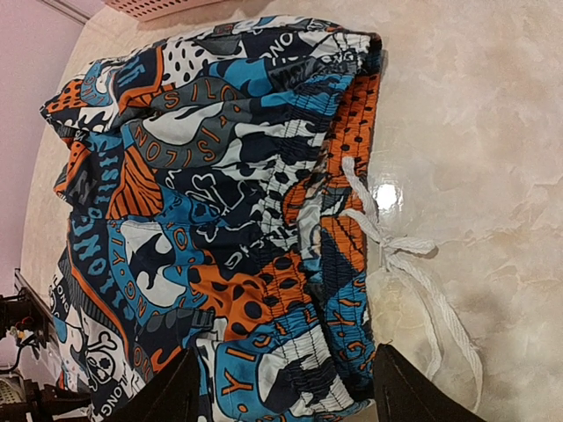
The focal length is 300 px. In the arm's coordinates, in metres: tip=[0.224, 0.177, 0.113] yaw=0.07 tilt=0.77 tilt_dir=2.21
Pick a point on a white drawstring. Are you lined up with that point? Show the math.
White drawstring: pixel (393, 248)
Going straight down, the gripper lands at: (357, 318)
Error right in the picture ≈ 0.023 m
Error up in the picture ≈ 0.043 m
Picture right, in the arm's axes = (cos(yaw), sin(yaw)) = (cos(0.07), sin(0.07)) = (0.998, 0.070)
Picture up, in the arm's axes = (-sin(yaw), cos(yaw)) = (-0.070, 0.998)
Move = error right × picture right + error up × picture up = 0.023 × (0.998, 0.070) + 0.043 × (-0.070, 0.998) = (0.020, 0.045) m
Target = tip + move = (0.224, 0.177) + (0.020, 0.045) = (0.244, 0.222) m
Distance to move = √(0.020² + 0.045²) = 0.049 m
Lined up (within 0.02 m)? 0.049 ≥ 0.02, so no
